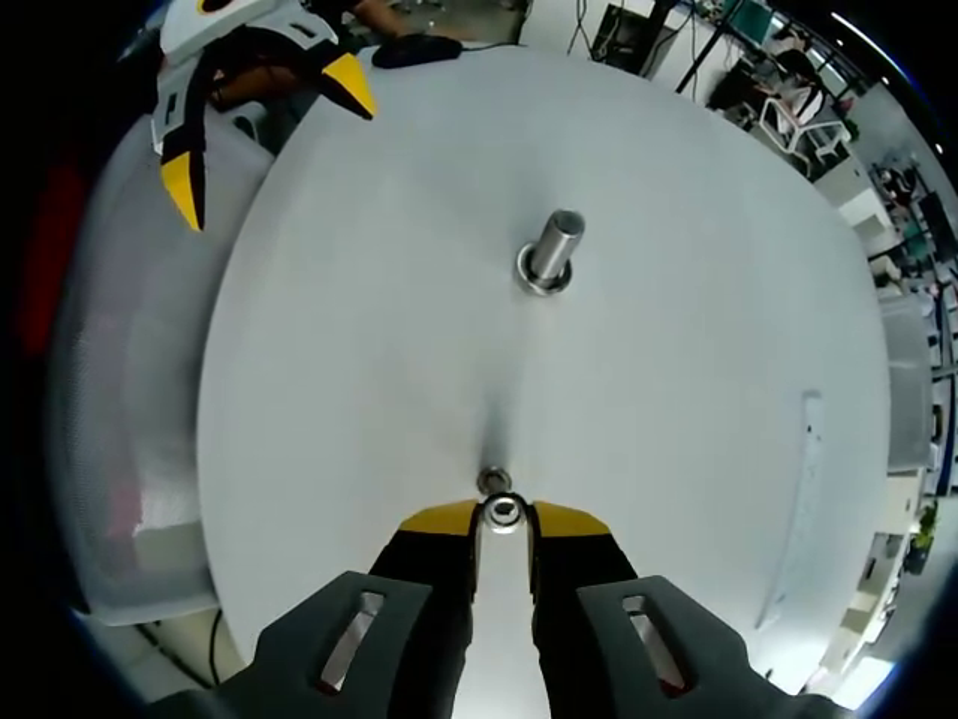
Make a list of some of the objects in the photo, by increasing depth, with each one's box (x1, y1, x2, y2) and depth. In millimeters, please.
- silver metal ring: [482, 494, 524, 535], 119 mm
- silver metal cylinder: [530, 210, 585, 283], 142 mm
- silver metal cylinder: [476, 466, 512, 497], 173 mm
- silver metal ring: [516, 243, 573, 297], 190 mm

